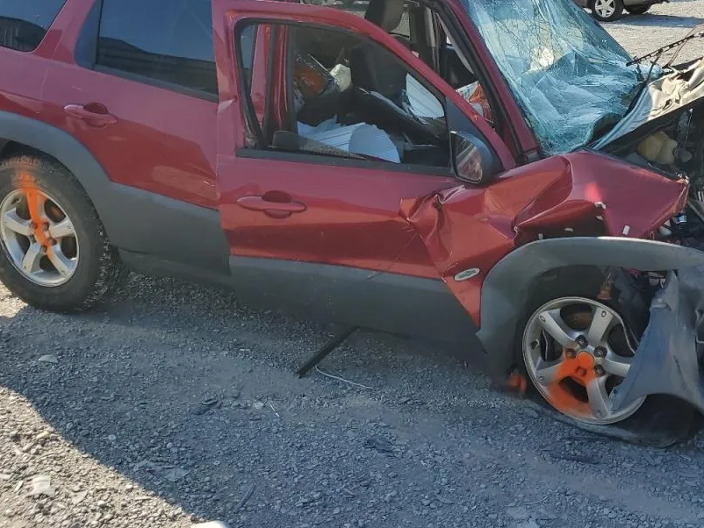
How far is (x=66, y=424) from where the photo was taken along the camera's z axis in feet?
13.3

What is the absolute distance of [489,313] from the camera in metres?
3.78

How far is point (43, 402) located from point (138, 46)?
165cm

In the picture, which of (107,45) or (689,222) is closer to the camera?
(689,222)

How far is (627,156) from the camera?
371 cm

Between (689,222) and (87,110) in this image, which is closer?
(689,222)

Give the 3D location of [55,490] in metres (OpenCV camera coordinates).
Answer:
(-1.10, 0.84, 3.62)

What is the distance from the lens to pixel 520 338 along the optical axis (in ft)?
12.6

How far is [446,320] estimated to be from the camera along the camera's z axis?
12.9 ft

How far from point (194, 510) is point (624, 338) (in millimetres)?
1753

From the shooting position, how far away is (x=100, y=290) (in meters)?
4.83

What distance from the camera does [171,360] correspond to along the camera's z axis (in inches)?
180

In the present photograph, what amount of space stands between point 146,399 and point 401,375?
1.15m

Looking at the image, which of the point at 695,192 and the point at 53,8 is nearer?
the point at 695,192

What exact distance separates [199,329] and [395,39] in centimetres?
193

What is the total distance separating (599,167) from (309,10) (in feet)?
4.37

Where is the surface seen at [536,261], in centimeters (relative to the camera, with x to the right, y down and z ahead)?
(72, -1, 358)

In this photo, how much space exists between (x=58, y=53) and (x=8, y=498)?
208 centimetres

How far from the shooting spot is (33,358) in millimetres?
4596

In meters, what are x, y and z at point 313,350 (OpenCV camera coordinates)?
(-0.18, 0.42, 4.58)

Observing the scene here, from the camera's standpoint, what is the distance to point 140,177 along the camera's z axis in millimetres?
4391
